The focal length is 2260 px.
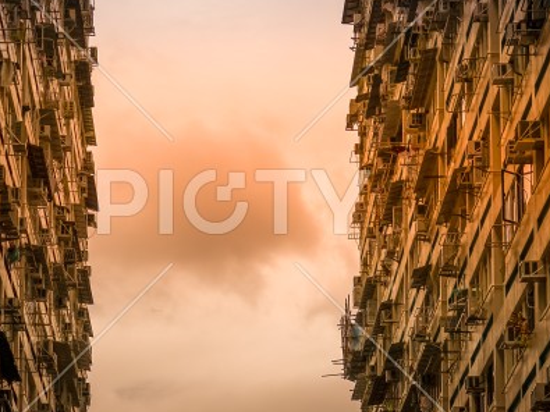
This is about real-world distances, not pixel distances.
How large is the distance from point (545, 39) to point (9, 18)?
23.7m

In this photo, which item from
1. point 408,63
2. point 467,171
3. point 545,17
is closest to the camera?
point 545,17

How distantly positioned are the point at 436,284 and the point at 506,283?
15458 mm

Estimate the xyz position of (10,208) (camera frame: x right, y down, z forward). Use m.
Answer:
(-7.95, 0.06, 67.68)

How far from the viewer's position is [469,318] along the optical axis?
2598 inches

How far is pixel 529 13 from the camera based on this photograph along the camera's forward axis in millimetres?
54614

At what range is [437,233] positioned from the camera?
76552mm

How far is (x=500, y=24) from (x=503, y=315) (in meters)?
7.98

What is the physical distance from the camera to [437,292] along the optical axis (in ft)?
253

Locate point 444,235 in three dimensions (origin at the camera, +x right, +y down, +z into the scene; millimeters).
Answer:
(5526, 974, 73552)

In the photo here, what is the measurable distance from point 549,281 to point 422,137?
25.5 metres

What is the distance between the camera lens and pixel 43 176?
7824cm

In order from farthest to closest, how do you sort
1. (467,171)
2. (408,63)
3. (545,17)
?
(408,63)
(467,171)
(545,17)

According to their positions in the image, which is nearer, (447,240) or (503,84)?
(503,84)

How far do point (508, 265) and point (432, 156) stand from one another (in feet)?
47.4

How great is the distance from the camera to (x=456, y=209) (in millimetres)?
70990

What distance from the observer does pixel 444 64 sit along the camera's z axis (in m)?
75.1

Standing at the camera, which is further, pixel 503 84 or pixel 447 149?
pixel 447 149

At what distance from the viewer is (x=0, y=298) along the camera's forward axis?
234ft

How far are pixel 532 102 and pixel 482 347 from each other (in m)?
12.5

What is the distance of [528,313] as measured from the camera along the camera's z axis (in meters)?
58.3

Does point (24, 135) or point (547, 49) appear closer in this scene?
point (547, 49)

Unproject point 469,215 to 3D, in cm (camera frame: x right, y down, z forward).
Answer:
(594, 28, 6893)
